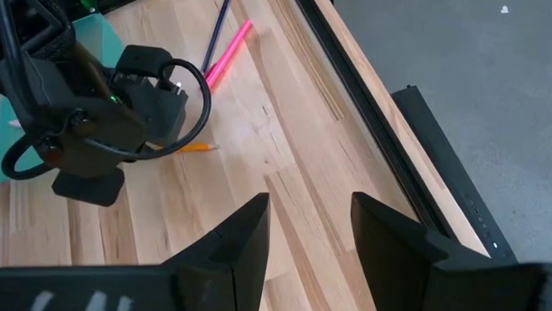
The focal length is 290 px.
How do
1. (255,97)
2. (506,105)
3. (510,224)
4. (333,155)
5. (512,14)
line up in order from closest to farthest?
1. (333,155)
2. (255,97)
3. (510,224)
4. (506,105)
5. (512,14)

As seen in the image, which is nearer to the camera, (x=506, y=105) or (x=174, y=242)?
(x=174, y=242)

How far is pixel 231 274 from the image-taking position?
55 mm

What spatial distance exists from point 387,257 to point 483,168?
1306mm

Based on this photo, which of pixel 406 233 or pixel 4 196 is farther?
pixel 4 196

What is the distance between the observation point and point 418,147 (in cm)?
33.8

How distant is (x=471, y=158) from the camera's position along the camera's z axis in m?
1.139

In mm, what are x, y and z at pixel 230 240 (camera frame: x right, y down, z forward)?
(-10, 20, 68)

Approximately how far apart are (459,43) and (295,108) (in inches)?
52.70

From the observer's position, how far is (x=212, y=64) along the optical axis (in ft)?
1.458

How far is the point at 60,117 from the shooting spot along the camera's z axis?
19.3 cm

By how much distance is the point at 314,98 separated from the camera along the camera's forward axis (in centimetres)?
38.9

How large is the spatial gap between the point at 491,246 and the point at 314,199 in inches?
19.97

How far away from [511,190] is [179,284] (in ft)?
4.527

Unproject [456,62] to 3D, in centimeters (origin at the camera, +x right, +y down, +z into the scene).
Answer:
(82.6, -42.3, 129.6)

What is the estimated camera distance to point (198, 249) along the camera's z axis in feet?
0.208

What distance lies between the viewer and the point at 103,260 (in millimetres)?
370

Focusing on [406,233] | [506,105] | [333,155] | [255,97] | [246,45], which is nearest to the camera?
[406,233]

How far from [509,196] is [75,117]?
4.418ft

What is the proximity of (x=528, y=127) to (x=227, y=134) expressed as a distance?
4.320 feet

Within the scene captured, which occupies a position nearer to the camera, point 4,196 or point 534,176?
point 4,196

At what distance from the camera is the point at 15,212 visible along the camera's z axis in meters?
0.422

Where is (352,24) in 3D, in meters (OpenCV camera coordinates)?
(0.398, -0.675, 1.490)
